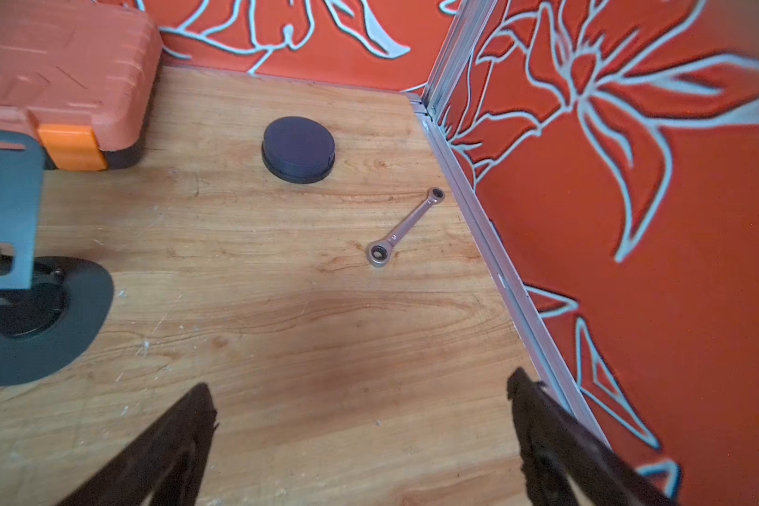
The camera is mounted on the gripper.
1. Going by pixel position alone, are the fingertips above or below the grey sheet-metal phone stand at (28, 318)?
Below.
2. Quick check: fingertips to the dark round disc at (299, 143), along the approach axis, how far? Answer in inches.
11.1 inches.
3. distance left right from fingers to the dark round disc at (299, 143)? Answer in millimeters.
Left by 73 millimeters.
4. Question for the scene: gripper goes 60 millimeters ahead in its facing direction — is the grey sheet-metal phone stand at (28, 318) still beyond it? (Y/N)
Y.
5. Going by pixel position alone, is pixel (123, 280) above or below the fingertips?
Above.
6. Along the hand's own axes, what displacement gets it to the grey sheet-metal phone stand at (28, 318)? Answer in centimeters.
Left by 22.0 centimeters, down by 5.5 centimeters, forward by 9.1 centimeters.
